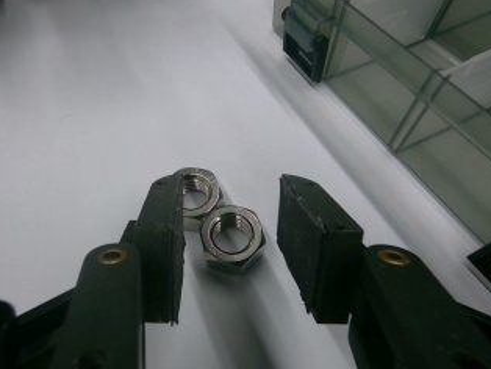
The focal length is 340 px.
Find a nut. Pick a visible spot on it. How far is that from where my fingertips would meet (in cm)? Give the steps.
Where the fingertips would meet: at (229, 200), depth ≈ 11.2 cm
Nut: at (229, 216), depth ≈ 10.3 cm
Forward = object depth - fingertip depth = 10.3 - 11.2 = -0.9 cm
Right of the fingertips ≈ -0.1 cm
Down from the fingertips ≈ 0.4 cm
Total distance = √(forward² + right² + down²) = √((-0.9)² + (-0.1)² + 0.4²) = 1.0 cm
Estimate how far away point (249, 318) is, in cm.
11.1
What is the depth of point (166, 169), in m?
0.144
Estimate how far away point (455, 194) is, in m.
0.116
